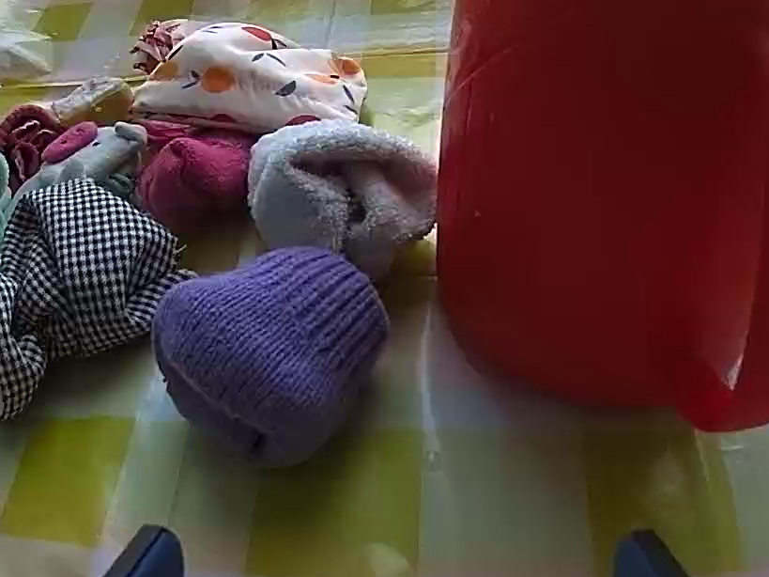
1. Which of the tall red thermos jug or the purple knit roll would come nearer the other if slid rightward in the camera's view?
The purple knit roll
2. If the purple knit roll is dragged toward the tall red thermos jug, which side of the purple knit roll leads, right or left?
Right
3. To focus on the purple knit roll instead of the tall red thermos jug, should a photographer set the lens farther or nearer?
Farther
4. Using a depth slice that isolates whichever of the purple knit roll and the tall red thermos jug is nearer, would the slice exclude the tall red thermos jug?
No
